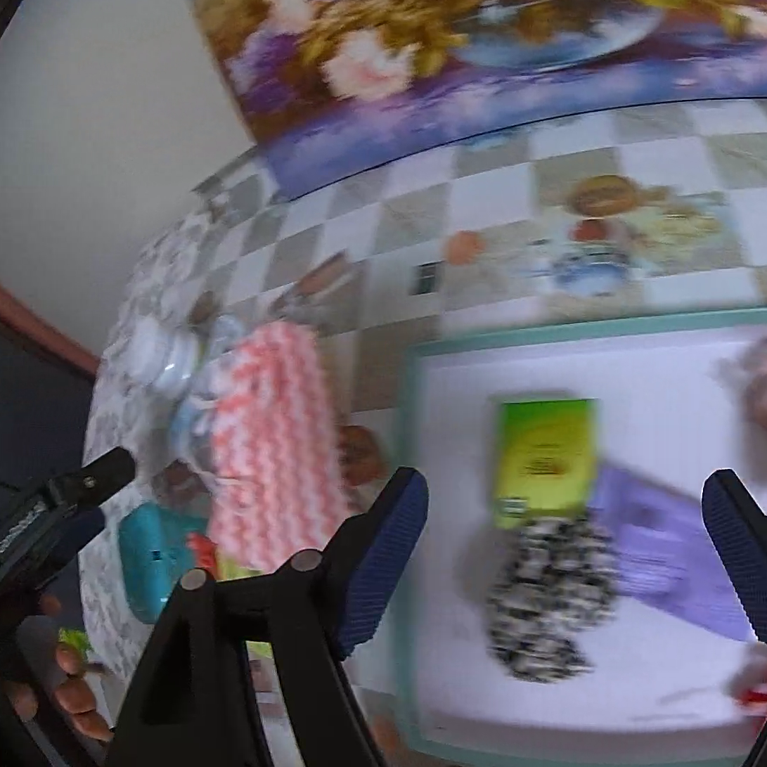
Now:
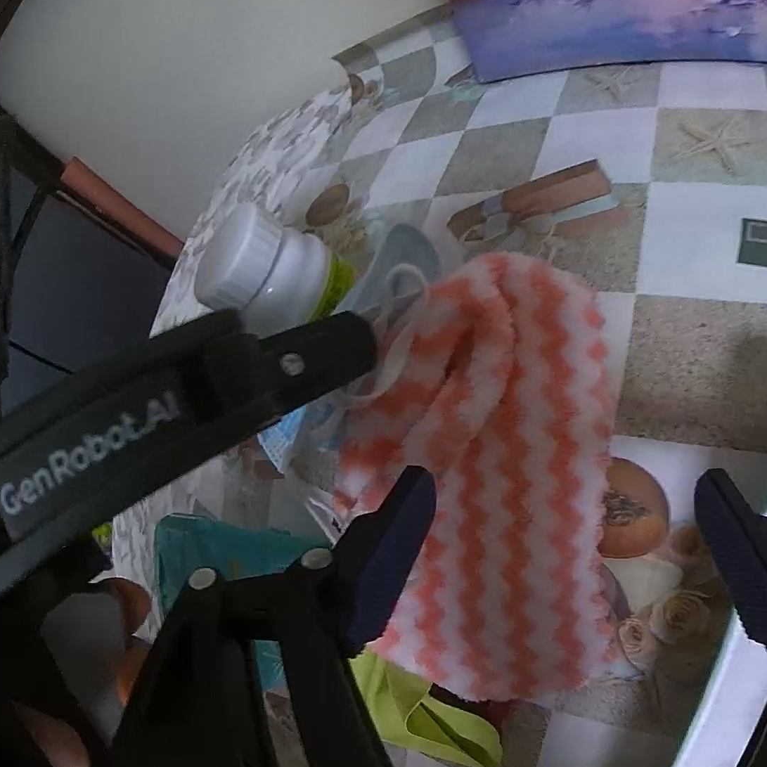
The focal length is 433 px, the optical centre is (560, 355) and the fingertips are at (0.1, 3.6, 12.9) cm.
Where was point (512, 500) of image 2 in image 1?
[276, 474]
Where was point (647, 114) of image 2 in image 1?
[375, 207]
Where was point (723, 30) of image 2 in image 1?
[425, 127]
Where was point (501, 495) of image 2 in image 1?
[272, 472]
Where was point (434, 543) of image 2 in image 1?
[242, 506]
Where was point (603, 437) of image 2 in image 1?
[329, 421]
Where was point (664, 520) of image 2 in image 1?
[378, 456]
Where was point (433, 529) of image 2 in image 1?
[241, 499]
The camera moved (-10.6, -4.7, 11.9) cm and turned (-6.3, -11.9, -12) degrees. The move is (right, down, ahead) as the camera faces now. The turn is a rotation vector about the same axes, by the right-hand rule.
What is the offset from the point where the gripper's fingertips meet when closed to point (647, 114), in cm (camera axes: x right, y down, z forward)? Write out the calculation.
In image 1: (375, 207)
Lens distortion: too large to triangulate
Depth by eye ~ 21.9 cm
Right of the camera ~ 5.0 cm
Down from the camera ~ -14.0 cm
Offset = (right, down, depth) - fingertips = (5.0, -14.0, 21.9) - (0.1, 3.6, 12.9) = (4.9, -17.6, 9.0) cm
Is that point where the fingertips would close? no
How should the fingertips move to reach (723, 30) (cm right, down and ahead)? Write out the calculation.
In image 1: (425, 127)
Lens distortion: too large to triangulate
Depth by eye ~ 19.9 cm
Right of the camera ~ 10.2 cm
Down from the camera ~ -20.3 cm
Offset = (right, down, depth) - fingertips = (10.2, -20.3, 19.9) - (0.1, 3.6, 12.9) = (10.1, -23.9, 7.0) cm
Is that point where the fingertips would close? no
